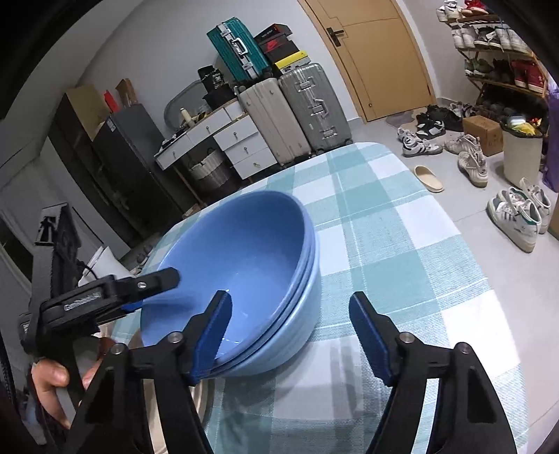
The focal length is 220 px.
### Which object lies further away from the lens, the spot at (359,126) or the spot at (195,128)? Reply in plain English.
The spot at (359,126) is further away.

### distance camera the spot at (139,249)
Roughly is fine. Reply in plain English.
The spot at (139,249) sits about 2.5 metres away.

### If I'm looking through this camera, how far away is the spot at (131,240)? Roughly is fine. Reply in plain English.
Around 2.7 metres.

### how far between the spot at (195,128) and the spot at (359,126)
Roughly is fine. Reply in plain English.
Just about 1.7 metres.

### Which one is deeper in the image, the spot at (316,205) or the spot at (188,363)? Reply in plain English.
Probably the spot at (316,205).

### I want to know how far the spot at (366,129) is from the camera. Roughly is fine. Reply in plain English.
It's 1.9 metres away.

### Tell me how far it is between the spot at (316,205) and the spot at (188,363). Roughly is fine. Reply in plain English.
It's about 0.3 metres.

